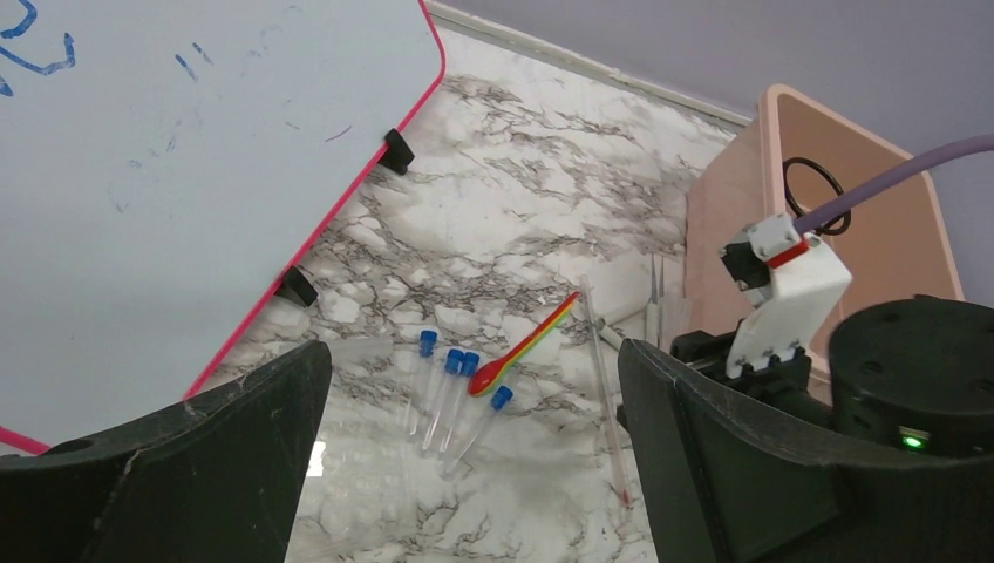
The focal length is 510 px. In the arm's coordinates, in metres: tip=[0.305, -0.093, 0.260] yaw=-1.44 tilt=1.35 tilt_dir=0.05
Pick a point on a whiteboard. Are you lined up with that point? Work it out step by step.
Whiteboard: at (198, 114)
Spot straight below the gripper: (361, 462)
Offset right in the picture ≈ -0.130 m
Offset up in the picture ≈ 0.175 m
Picture right, in the arm's axes = (cos(yaw), sin(yaw)) = (cos(-1.44), sin(-1.44)) = (0.130, -0.991)
Picture up, in the arm's axes = (-sin(yaw), cos(yaw)) = (0.991, 0.130)
Move = offset right × picture right + offset up × picture up = -0.130 × (0.130, -0.991) + 0.175 × (0.991, 0.130) = (0.157, 0.152) m
Target = tip + move = (0.305, -0.093) + (0.157, 0.152) = (0.462, 0.059) m
Length of the move = √(0.157² + 0.152²) = 0.219 m
Lined up (within 0.02 m)? 0.219 ≥ 0.02, so no
